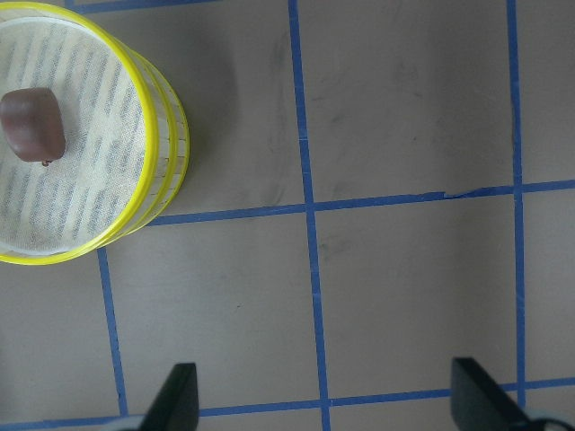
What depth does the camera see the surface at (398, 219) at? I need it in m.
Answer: It's roughly 0.476 metres from the lens.
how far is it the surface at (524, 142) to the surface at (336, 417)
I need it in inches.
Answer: I'd say 15.3 inches.
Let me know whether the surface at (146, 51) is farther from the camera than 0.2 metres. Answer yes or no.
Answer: Yes.
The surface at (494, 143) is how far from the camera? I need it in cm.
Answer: The camera is 46.6 centimetres from the surface at (494, 143).
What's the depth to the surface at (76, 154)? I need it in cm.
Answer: The surface at (76, 154) sits about 38.2 centimetres away.
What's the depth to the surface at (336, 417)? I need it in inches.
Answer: Around 19.8 inches.
